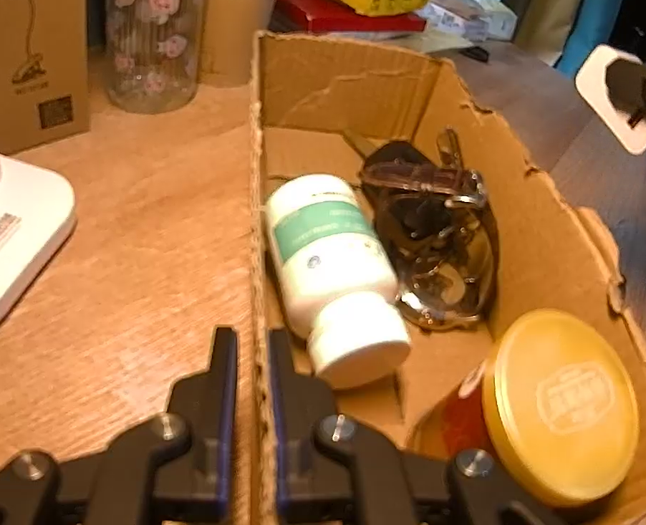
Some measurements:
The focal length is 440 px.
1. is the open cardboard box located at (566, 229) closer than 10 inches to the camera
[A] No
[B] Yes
[B]
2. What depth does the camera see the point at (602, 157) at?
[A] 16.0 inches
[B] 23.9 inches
[A]
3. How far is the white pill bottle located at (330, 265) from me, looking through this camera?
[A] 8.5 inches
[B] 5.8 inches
[B]
